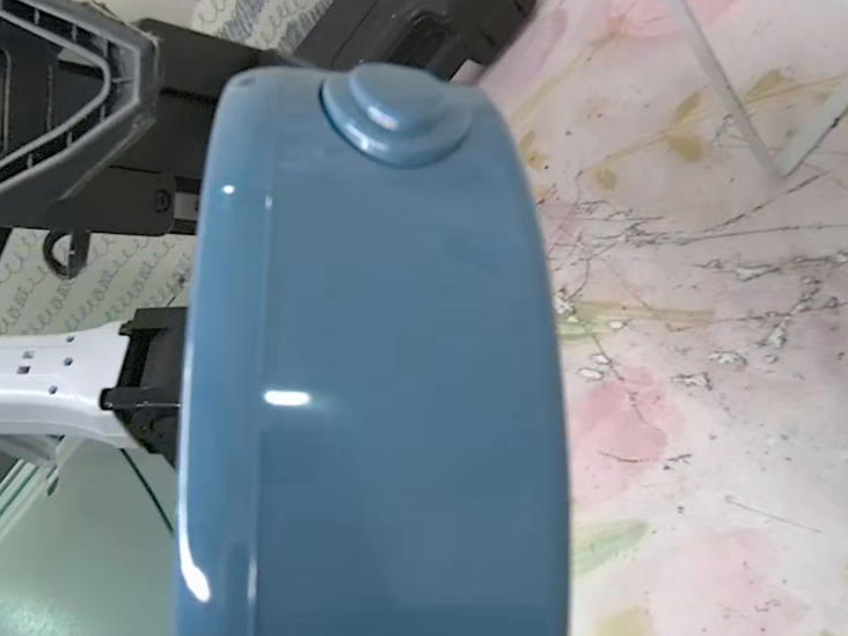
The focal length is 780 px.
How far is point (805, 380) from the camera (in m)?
0.356
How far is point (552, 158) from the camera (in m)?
0.529
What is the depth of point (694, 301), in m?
0.411
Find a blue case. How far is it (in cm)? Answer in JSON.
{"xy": [372, 538], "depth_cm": 7.8}
